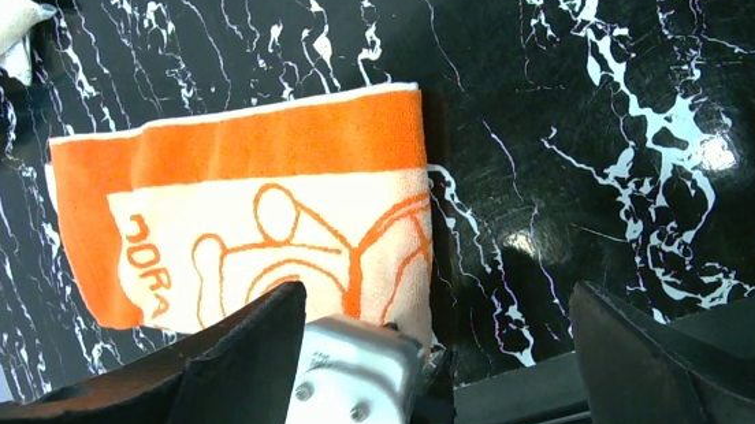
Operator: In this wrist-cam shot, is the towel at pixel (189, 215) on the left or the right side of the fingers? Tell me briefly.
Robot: From the hand's current position, the towel at pixel (189, 215) is to the left.
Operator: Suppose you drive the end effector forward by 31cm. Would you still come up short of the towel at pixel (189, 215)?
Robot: no
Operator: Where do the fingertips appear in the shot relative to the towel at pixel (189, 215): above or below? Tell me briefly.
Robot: The fingertips appear below the towel at pixel (189, 215) in the shot.
